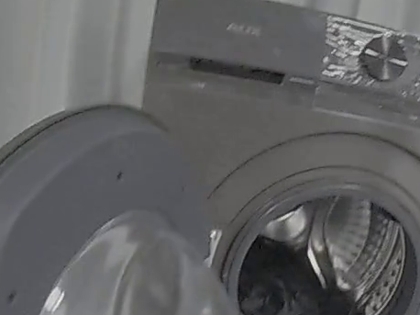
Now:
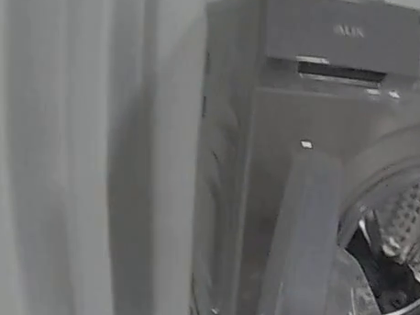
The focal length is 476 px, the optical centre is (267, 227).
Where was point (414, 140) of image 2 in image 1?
[323, 148]
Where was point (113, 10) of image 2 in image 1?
[78, 21]
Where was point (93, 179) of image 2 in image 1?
hidden
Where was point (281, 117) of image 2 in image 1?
[171, 111]
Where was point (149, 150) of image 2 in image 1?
hidden
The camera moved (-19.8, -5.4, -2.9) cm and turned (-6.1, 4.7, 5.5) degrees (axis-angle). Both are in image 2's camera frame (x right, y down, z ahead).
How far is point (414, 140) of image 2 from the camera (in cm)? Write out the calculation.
In image 1: (323, 148)
Lens distortion: too large to triangulate
Depth ~ 64.9 cm
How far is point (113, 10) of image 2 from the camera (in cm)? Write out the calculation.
In image 1: (78, 21)
Lens distortion: too large to triangulate
Depth ~ 80.9 cm
